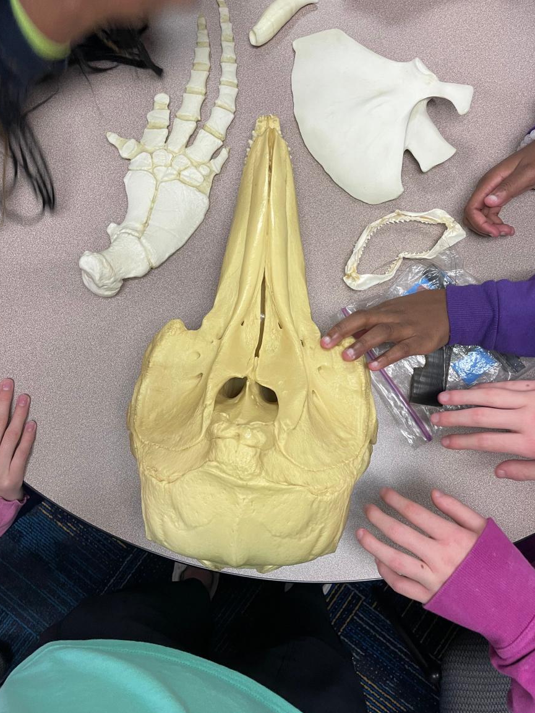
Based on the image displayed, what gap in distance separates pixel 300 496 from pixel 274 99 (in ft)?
2.12

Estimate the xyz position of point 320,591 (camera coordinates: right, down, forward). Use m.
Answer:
(0.12, 0.51, 1.23)

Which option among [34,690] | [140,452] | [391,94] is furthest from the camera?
[391,94]

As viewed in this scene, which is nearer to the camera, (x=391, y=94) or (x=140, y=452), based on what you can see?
(x=140, y=452)

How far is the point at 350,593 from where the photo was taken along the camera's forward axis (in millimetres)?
1375

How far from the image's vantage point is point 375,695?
1325 mm

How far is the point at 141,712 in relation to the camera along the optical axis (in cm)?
53

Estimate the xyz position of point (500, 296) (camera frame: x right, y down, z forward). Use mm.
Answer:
(353, -91, 837)

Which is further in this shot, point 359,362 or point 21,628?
point 21,628

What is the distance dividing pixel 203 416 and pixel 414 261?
1.46 ft

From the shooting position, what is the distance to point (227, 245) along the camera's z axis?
2.74ft

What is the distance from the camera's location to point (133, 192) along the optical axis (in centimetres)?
89

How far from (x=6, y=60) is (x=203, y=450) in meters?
0.59

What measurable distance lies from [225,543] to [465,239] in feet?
1.97

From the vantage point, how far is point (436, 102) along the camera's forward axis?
93 centimetres

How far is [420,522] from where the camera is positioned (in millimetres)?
757

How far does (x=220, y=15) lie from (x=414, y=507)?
2.77ft

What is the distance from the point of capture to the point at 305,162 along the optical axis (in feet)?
2.99

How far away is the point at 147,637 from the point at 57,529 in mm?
540

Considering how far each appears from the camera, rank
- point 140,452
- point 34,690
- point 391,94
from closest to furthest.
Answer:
1. point 34,690
2. point 140,452
3. point 391,94

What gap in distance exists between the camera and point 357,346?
2.58 ft

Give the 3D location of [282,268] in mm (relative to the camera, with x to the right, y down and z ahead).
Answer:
(22, -125, 787)
